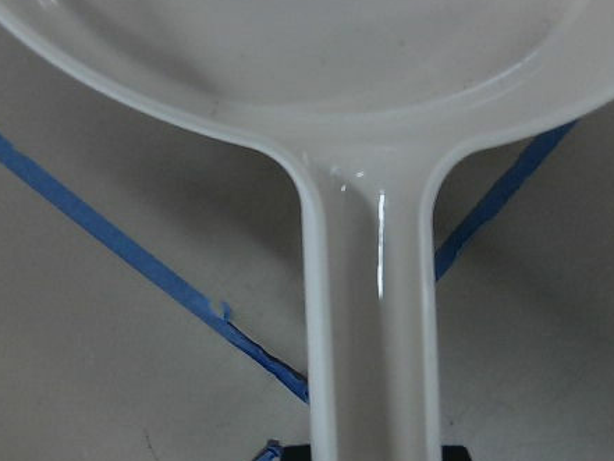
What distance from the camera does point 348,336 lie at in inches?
5.83

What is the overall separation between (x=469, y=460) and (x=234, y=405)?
0.181m

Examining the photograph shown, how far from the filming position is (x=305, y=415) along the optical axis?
311 millimetres

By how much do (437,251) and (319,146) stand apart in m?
0.168

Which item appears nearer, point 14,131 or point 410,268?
point 410,268

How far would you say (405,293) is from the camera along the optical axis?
14.8 centimetres

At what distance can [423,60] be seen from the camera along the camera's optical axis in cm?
21.0

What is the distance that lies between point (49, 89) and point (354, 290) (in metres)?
0.209

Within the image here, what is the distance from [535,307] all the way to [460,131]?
0.574ft

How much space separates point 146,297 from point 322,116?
0.481 ft

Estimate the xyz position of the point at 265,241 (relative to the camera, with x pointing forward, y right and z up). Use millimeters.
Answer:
(305, -20, -5)

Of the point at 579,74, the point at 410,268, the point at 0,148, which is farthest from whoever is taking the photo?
the point at 0,148

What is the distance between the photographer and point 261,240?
0.999 ft

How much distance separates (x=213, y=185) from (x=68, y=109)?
7.3 centimetres

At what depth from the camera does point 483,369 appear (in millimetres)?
312

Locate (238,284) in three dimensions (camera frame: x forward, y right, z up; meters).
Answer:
(0.306, -0.032, -0.026)

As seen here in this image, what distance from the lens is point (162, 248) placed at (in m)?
0.303

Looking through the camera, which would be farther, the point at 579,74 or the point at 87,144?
the point at 87,144

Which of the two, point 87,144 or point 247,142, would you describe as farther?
point 87,144

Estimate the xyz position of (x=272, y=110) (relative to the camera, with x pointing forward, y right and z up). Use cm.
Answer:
(20.4, -1.1, 3.7)

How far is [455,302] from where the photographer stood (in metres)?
0.310

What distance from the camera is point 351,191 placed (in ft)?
0.499

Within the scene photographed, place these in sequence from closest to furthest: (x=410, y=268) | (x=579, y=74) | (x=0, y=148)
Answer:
(x=410, y=268) < (x=579, y=74) < (x=0, y=148)
